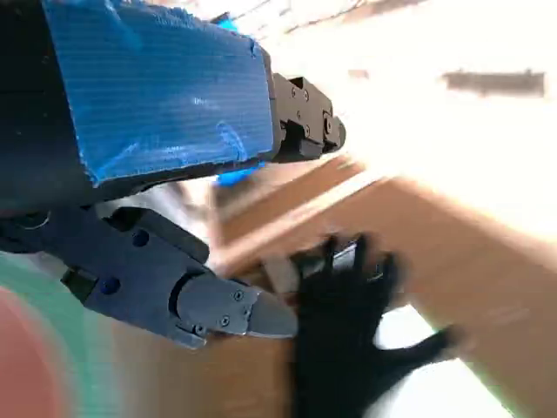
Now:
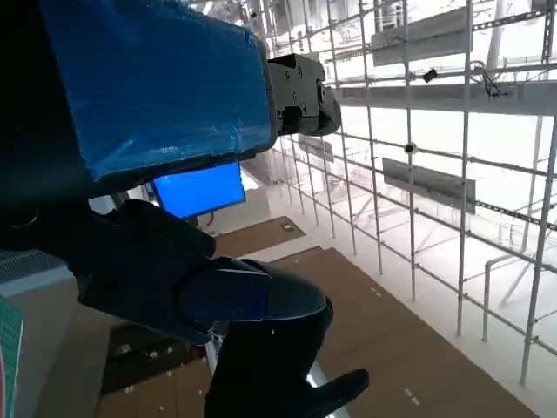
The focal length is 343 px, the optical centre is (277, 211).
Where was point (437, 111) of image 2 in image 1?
out of view
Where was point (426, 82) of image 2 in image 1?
out of view
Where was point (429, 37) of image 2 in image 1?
out of view
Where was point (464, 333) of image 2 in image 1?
[547, 244]
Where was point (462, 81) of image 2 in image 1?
out of view
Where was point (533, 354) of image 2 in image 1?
out of view
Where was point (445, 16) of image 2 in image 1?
out of view
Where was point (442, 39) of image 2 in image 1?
out of view
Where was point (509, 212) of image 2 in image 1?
out of view
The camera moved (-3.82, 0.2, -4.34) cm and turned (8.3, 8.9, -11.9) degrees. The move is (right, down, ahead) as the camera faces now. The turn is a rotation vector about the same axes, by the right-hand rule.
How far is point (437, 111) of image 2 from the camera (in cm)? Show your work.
In image 1: out of view, so can't triangulate
Depth by eye ≈ 252.6 cm
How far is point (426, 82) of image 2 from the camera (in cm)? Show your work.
In image 1: out of view, so can't triangulate
Depth by eye ≈ 245.6 cm
